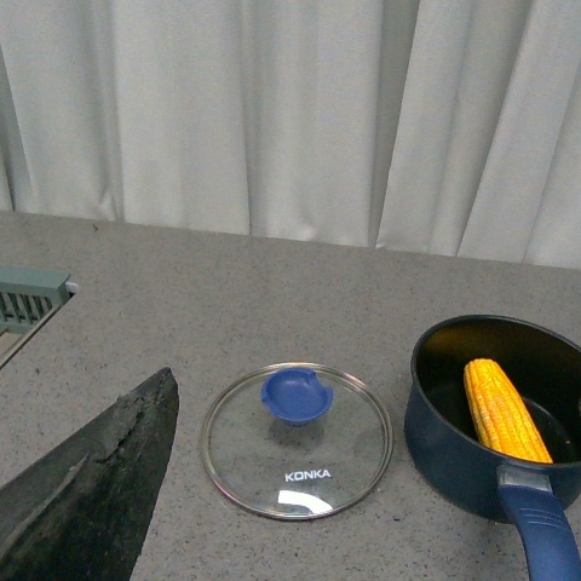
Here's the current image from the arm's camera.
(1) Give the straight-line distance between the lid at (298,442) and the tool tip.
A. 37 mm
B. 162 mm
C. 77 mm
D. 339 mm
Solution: D.
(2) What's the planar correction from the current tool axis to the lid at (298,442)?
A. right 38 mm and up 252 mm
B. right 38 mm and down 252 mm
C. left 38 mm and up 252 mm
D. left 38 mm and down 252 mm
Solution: D.
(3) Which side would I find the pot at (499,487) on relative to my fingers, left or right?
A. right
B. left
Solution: A.
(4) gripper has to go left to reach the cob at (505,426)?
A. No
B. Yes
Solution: A.
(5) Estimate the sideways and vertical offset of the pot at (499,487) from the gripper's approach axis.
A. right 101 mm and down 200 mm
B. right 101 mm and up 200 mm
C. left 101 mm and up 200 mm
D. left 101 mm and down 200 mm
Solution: A.
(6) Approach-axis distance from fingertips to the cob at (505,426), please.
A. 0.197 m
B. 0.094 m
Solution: A.
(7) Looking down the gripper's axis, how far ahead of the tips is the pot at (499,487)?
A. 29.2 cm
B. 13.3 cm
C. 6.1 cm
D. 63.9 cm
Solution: B.
